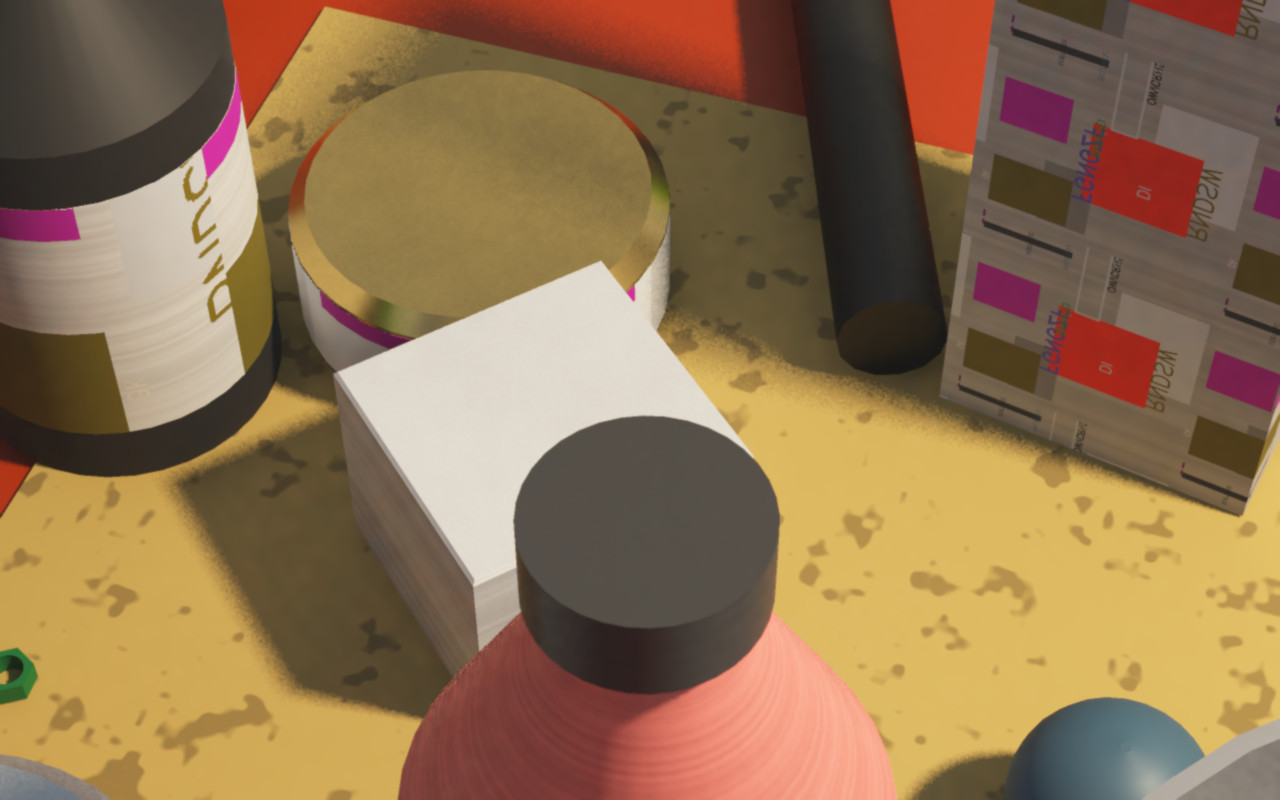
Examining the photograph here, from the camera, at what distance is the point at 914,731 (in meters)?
0.496

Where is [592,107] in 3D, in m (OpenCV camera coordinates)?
(-0.011, -0.067, 0.563)

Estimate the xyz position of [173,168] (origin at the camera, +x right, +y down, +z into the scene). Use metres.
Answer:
(-0.091, -0.045, 0.482)

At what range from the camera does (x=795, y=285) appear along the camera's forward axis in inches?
22.63

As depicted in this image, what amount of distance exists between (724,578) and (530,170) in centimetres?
28.9

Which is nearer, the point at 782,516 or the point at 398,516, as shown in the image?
the point at 398,516

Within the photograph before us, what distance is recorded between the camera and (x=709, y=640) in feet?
0.892

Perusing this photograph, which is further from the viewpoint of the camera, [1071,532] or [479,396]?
[1071,532]

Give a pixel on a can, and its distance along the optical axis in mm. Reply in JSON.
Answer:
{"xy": [470, 208], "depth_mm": 542}

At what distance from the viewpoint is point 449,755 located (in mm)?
310

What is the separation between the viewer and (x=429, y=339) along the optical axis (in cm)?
49.6

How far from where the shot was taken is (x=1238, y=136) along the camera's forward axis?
18.01 inches

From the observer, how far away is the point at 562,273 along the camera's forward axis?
1.738 feet

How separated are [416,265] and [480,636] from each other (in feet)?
0.320

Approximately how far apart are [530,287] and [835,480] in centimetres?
7.9

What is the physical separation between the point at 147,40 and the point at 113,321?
0.063 meters

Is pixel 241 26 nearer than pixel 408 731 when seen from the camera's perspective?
No

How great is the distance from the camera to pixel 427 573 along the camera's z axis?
1.597 ft
